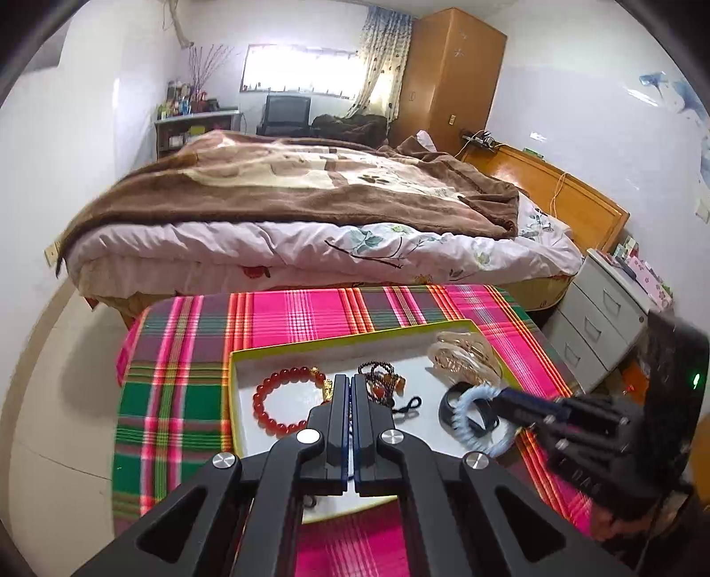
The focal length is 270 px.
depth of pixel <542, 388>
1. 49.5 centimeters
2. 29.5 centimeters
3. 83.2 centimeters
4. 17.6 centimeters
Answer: 2
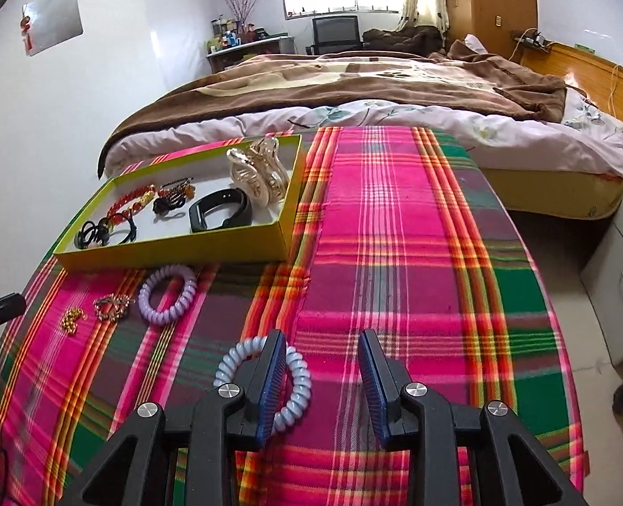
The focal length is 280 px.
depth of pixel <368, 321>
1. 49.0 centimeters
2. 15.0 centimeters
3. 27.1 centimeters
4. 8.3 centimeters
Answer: 2
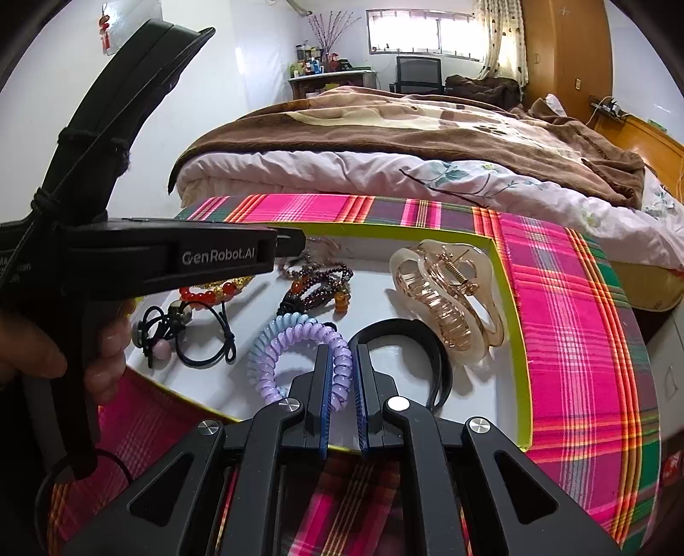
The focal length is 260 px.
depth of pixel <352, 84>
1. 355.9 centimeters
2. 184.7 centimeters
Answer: 2
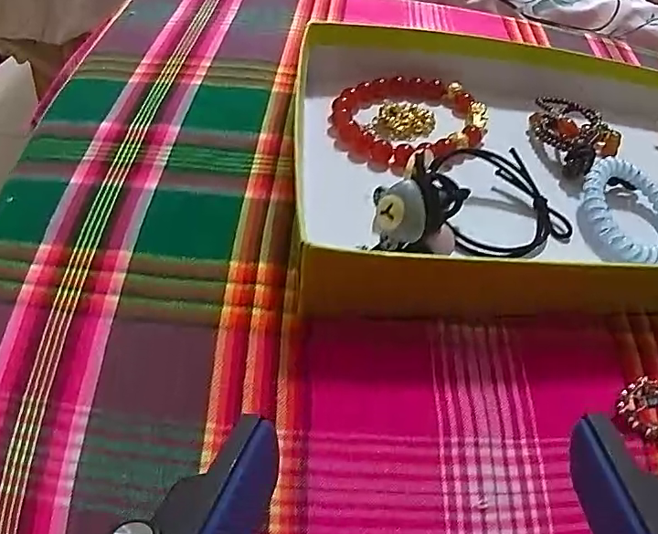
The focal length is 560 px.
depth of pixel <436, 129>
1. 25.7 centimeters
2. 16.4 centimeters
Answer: 1
